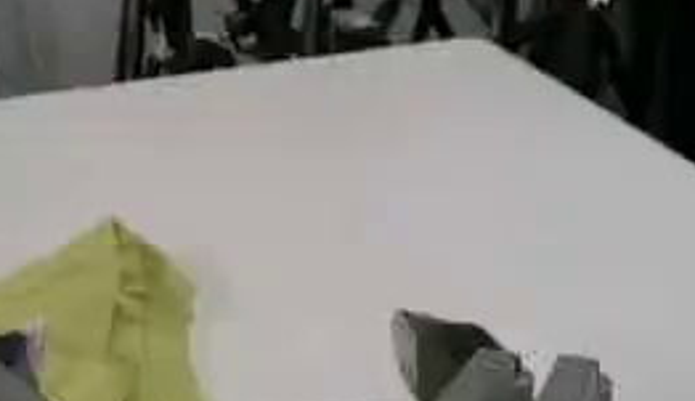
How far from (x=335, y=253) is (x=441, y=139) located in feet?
0.53

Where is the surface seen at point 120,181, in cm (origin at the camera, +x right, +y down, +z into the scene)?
(-14.0, -1.1, 52.9)

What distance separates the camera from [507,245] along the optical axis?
452 mm

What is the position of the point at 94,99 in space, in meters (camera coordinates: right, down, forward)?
(-0.198, -0.078, 0.663)

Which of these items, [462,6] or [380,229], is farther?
[462,6]

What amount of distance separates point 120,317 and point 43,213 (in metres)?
0.13

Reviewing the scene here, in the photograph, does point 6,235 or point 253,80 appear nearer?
point 6,235

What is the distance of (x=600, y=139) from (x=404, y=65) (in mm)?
191

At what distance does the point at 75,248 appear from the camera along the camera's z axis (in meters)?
0.43

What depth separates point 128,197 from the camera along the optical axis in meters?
0.51

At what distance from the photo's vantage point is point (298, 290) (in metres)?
0.42

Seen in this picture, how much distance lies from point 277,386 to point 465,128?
286 millimetres

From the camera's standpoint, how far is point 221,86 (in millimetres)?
686

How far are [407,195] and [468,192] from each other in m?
0.03

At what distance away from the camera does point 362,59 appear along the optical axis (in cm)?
72.9

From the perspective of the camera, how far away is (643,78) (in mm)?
1427

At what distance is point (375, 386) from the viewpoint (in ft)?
1.16

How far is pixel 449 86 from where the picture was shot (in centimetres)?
66.8

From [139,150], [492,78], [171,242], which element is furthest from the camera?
[492,78]

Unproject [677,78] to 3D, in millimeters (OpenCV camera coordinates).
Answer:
(485, -184, 1393)

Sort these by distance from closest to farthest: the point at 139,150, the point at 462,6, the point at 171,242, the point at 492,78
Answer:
the point at 171,242 < the point at 139,150 < the point at 492,78 < the point at 462,6

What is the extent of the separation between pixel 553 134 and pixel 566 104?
5.8 cm
